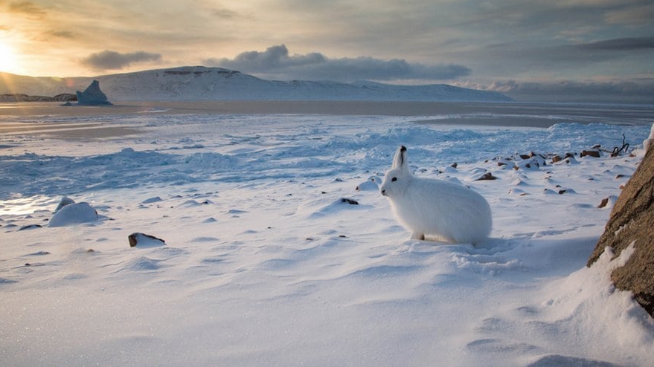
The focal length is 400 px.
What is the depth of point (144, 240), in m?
4.242
